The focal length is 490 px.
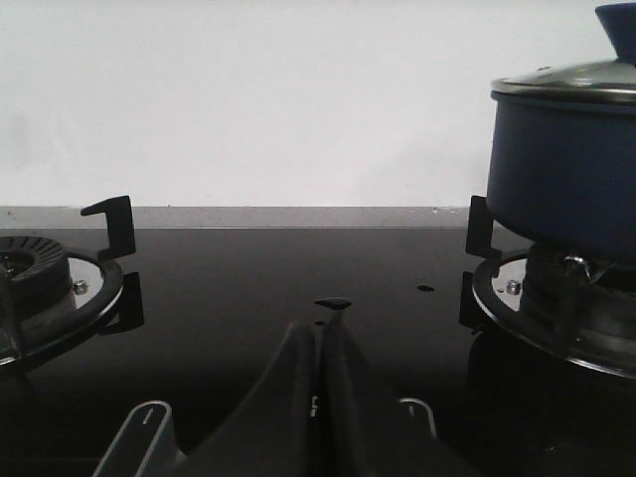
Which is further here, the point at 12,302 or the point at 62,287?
the point at 62,287

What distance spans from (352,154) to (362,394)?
51.1 cm

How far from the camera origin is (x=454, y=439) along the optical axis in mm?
232

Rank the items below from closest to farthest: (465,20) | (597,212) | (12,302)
(597,212) → (12,302) → (465,20)

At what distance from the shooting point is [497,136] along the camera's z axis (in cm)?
32.2

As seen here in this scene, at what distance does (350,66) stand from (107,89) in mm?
271

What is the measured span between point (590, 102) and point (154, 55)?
0.45 meters

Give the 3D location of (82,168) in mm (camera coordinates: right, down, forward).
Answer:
(-277, -59, 580)

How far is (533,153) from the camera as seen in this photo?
285mm

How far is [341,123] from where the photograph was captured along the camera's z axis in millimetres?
563

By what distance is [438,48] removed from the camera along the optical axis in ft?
1.77

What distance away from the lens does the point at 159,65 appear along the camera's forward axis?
0.54m

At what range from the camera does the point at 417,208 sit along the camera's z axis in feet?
1.91

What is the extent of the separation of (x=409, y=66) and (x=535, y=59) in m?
0.14

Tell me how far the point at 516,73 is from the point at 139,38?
16.25 inches

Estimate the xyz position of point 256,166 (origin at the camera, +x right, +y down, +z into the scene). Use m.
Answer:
(-0.073, -0.062, 0.579)

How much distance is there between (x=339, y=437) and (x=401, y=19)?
1.743 feet

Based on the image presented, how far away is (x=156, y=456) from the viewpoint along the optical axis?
174mm

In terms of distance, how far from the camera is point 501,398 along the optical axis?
0.848 ft

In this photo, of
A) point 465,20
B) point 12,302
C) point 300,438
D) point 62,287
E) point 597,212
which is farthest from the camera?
point 465,20

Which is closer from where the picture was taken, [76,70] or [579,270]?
[579,270]

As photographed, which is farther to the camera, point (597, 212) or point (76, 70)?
point (76, 70)

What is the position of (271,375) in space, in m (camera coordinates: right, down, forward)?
(-0.008, 0.026, 0.082)
